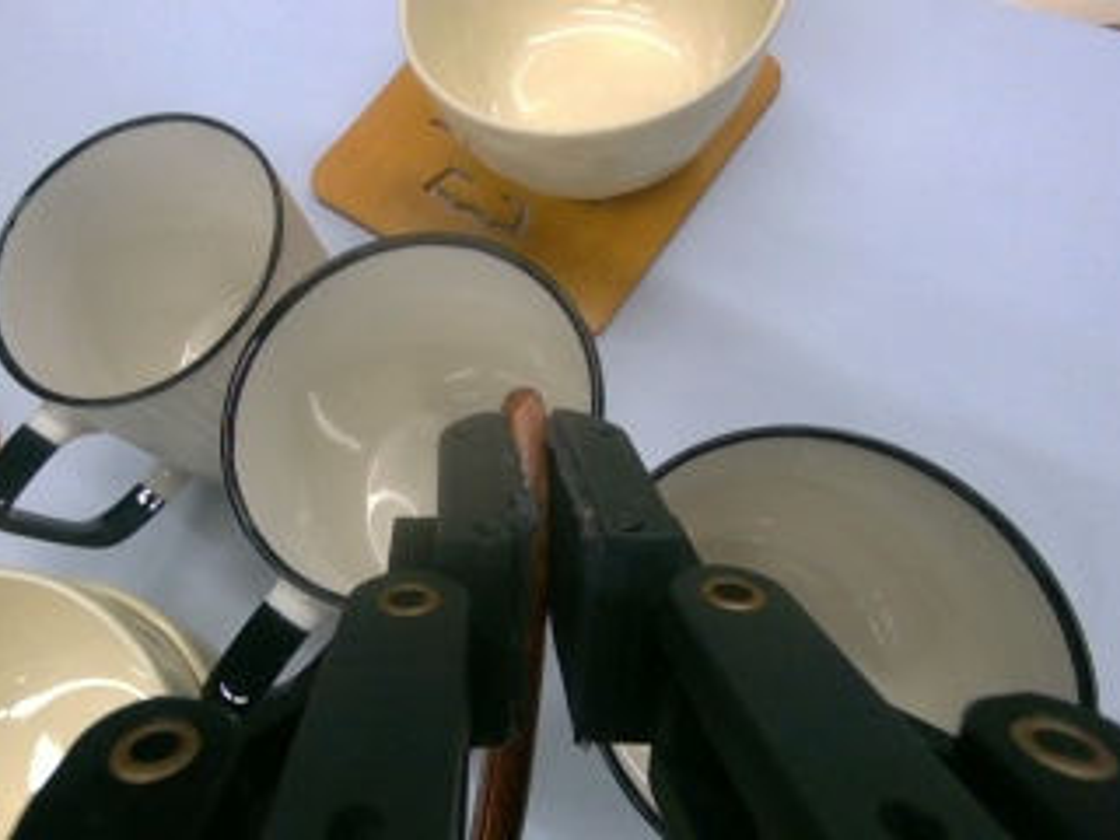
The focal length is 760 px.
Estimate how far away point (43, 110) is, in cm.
36.6
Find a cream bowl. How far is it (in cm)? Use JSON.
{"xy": [586, 89], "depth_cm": 28.5}
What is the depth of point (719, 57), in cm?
26.1
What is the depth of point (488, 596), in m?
0.079
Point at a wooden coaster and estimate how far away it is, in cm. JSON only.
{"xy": [400, 176], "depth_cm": 30.5}
